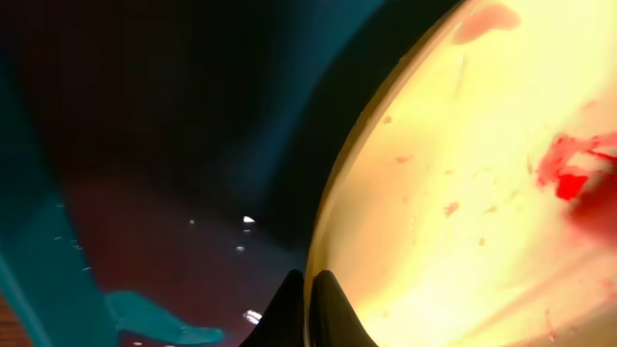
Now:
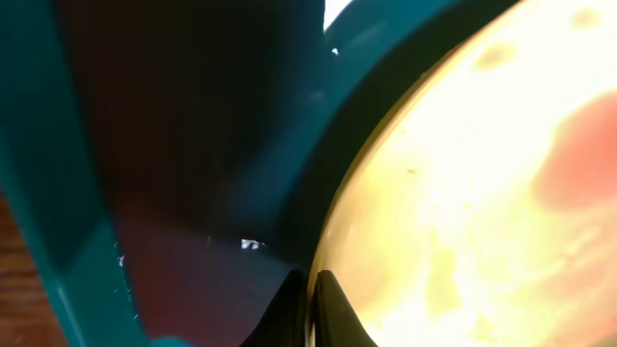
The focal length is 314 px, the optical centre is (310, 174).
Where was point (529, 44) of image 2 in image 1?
out of view
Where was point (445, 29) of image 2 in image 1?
out of view
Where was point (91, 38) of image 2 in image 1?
out of view
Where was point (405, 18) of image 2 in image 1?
out of view
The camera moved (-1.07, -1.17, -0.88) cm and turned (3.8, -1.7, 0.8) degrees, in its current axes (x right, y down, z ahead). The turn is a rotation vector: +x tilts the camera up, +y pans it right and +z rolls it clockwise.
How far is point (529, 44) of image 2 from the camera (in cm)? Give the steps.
Match in image 1: out of view, so can't triangulate
Depth ≈ 7.8 cm
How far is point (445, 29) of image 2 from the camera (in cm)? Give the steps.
Match in image 1: out of view, so can't triangulate
Depth ≈ 7.5 cm
